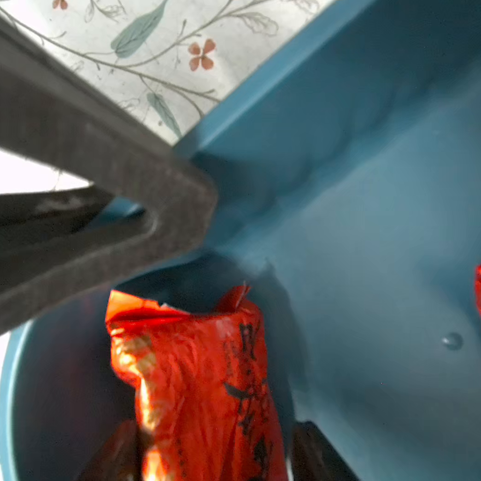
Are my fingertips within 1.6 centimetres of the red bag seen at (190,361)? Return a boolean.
False
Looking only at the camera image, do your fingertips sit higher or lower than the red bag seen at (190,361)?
Lower
